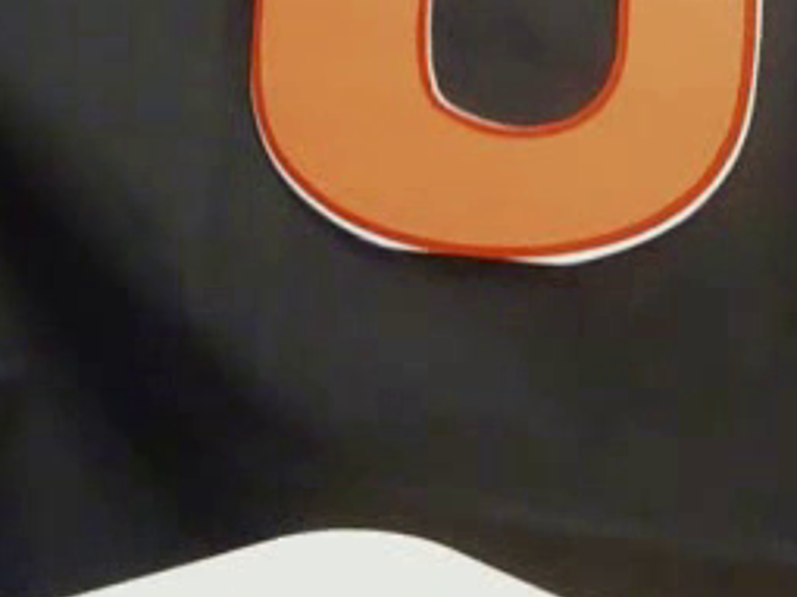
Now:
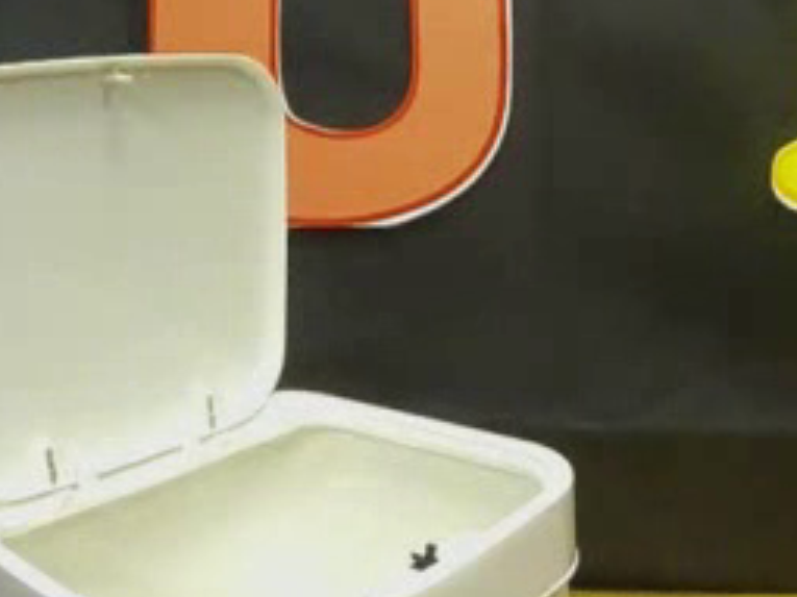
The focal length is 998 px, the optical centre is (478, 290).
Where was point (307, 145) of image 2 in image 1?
[461, 141]
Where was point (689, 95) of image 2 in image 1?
out of view
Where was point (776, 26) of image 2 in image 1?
out of view
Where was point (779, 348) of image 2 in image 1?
out of view
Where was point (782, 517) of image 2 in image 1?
out of view
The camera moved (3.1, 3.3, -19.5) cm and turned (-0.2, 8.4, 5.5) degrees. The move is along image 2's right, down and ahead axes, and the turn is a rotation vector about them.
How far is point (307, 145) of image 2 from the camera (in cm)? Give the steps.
Same point in image 1: (461, 141)
Lens distortion: too large to triangulate
Depth by eye ≈ 69.6 cm
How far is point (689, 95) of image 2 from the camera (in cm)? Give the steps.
Same point in image 1: out of view, so can't triangulate
Depth by eye ≈ 63.2 cm
